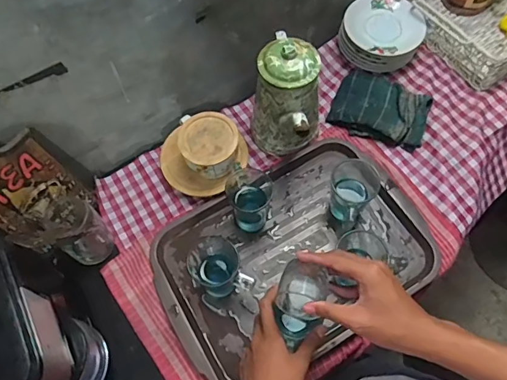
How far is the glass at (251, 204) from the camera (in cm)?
72.7
